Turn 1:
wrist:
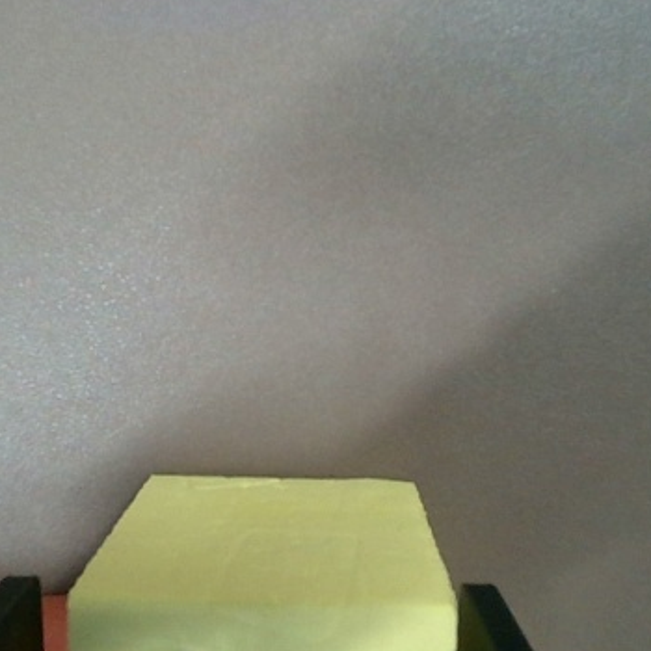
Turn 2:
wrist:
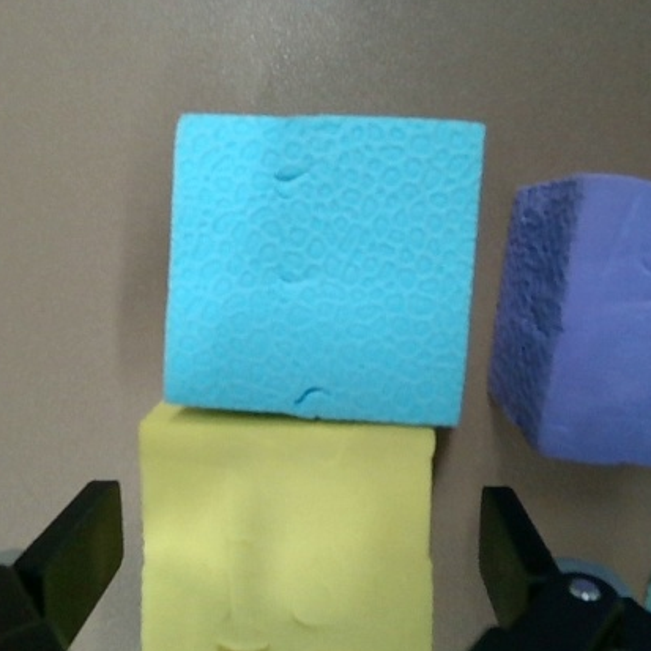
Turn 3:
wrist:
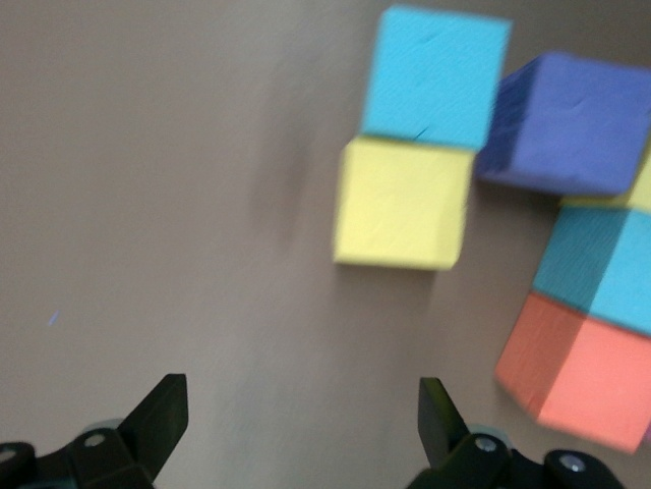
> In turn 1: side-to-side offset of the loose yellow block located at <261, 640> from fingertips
Right 0.5 centimetres
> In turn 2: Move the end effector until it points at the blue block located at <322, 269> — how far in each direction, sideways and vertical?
Right 0.7 centimetres; up 7.0 centimetres
